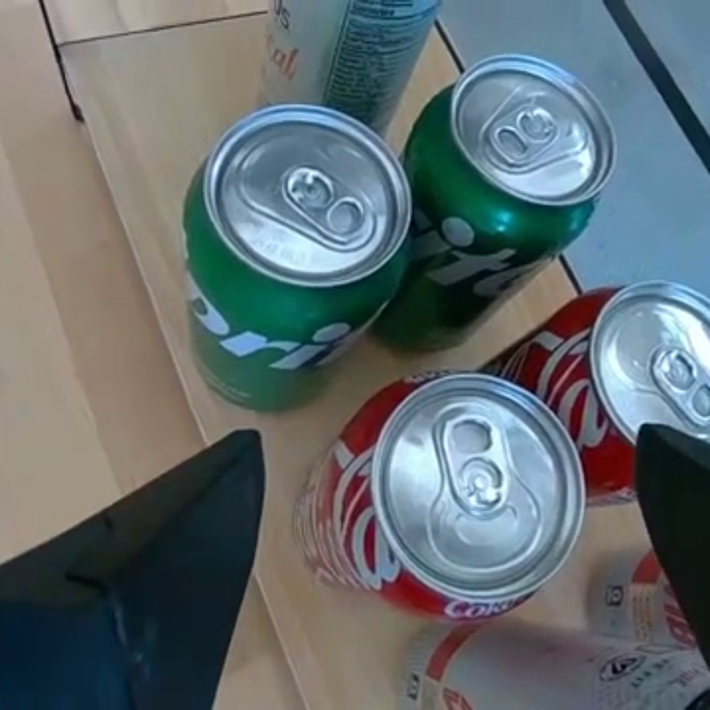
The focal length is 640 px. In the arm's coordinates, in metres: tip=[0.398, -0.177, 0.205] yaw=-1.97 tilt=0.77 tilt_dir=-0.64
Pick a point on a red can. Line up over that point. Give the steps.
Red can: at (450, 496)
Where the gripper would land: (380, 505)
Offset right in the image ~ 0.017 m
Offset up in the image ~ 0.003 m
Image right, in the arm's axes = (cos(yaw), sin(yaw)) = (cos(-1.97), sin(-1.97)) = (-0.389, -0.921)
Image up, in the arm's axes = (-sin(yaw), cos(yaw)) = (0.921, -0.389)
Move = offset right * image right + offset up * image up = 0.017 * (-0.389, -0.921) + 0.003 * (0.921, -0.389) = (-0.004, -0.017) m
New position = tip + move = (0.398, -0.177) + (-0.004, -0.017) = (0.394, -0.194) m
Length of the move = sqrt((-0.004)**2 + (-0.017)**2) = 0.017 m
Lined up to begin with (within 0.02 m)? 0.017 < 0.02, so yes
